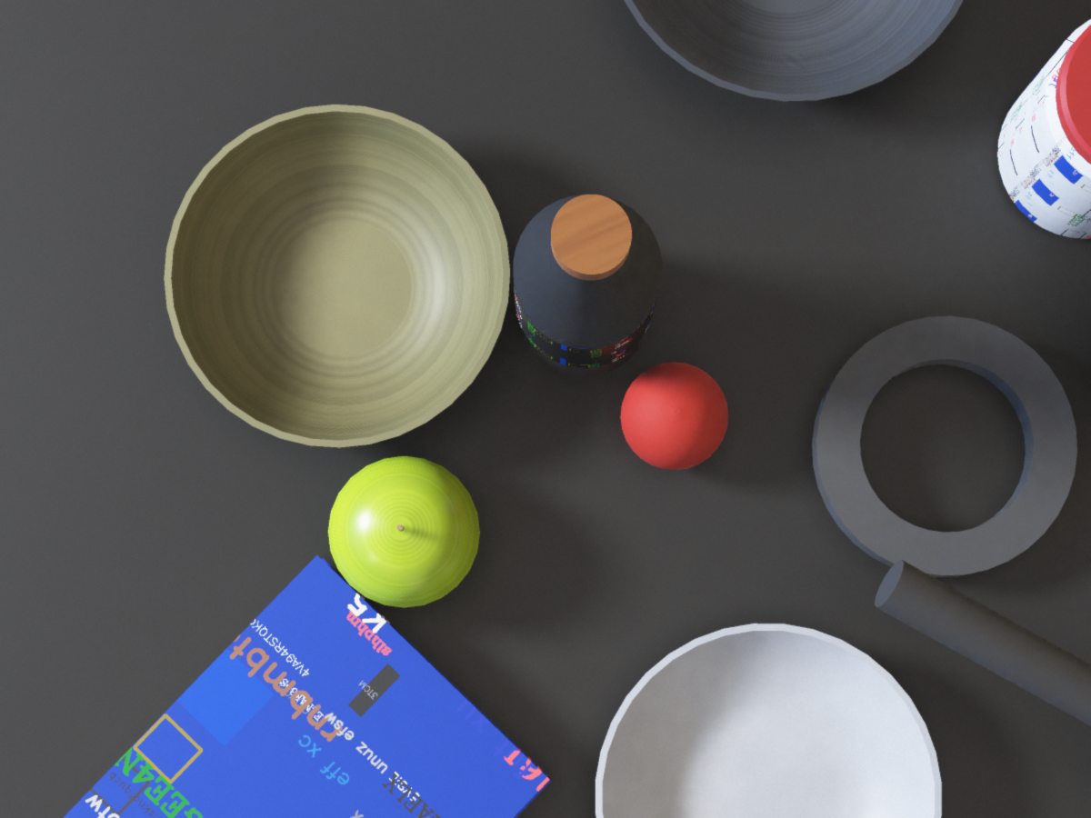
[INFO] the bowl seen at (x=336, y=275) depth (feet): 4
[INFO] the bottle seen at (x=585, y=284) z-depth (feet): 4
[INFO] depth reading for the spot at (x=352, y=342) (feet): 4
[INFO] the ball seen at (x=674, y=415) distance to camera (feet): 4
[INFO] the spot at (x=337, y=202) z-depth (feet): 4
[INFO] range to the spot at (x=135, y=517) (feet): 4
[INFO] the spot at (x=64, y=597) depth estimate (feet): 4
